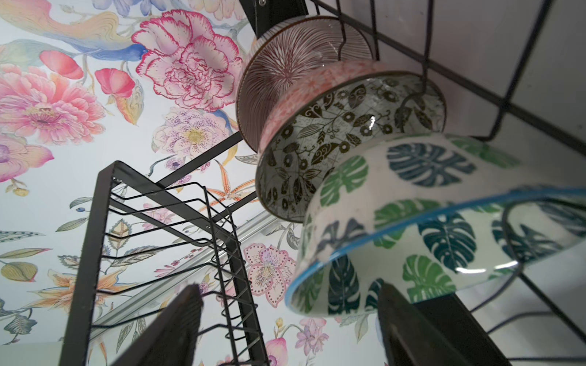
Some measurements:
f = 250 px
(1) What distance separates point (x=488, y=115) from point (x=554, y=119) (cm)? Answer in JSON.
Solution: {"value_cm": 2.0}
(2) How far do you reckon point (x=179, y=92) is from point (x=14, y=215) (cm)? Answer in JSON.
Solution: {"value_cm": 32.2}
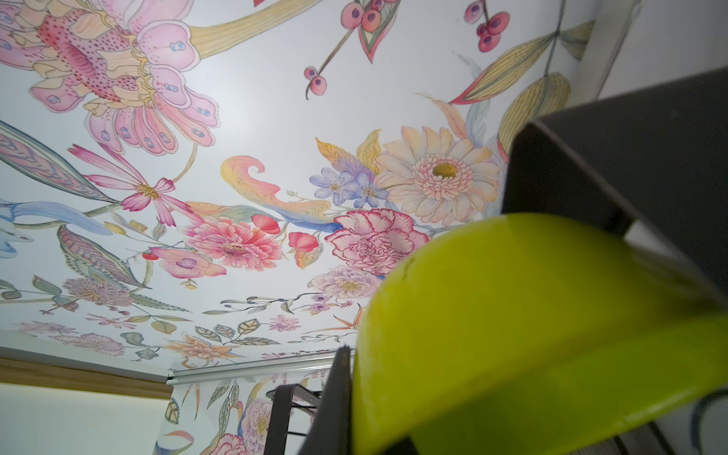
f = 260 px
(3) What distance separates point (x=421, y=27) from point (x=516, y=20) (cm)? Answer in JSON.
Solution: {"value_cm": 5.7}
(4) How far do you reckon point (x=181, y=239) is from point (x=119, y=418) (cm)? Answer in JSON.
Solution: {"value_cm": 198.7}
